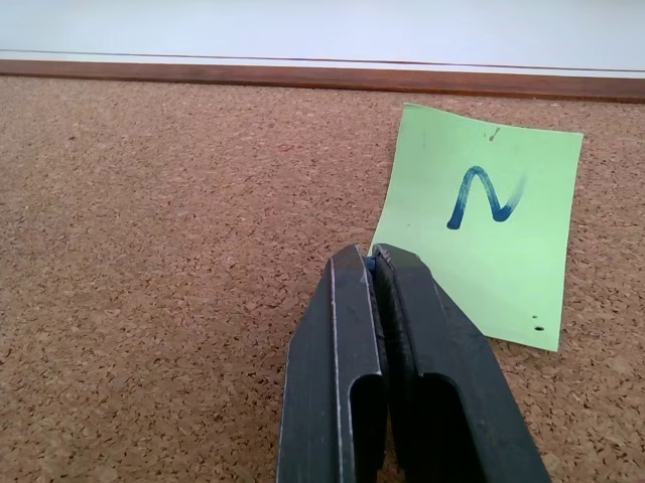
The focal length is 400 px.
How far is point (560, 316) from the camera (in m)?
0.099
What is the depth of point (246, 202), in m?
0.140
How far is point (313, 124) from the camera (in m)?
0.171
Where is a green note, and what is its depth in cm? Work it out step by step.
Location: (480, 191)
Opposite edges: (383, 210), (567, 242)
Span in the image = √((567 - 383)² + (242 - 210)²) = 187 px
Physical span ≈ 5.5 cm
Distance from the camera = focal length × physical span / span in the image = 400 × 5.5 / 187 = 11.8 cm
